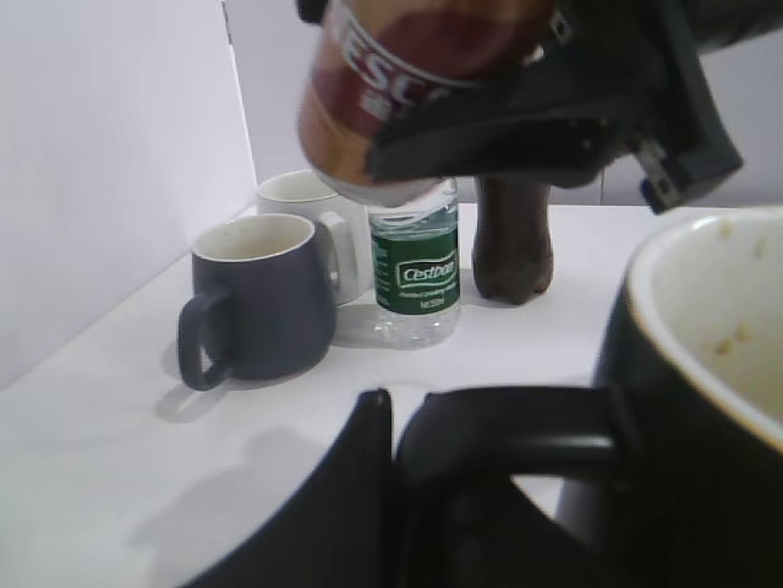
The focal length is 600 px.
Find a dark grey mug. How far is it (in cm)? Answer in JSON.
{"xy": [264, 301], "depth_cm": 35.4}
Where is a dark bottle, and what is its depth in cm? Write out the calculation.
Location: (513, 239)
Edges: (475, 241), (549, 241)
Apparent size = 549 − 475 = 74 px
Actual size ≈ 5.3 cm
Depth = focal length × actual size ÷ apparent size = 600 × 5.3 ÷ 74 = 43.0 cm
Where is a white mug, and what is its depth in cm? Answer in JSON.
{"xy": [306, 195], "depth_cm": 46.9}
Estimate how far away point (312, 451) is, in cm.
32.0
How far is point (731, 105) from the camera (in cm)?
57.0
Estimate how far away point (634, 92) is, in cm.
16.1
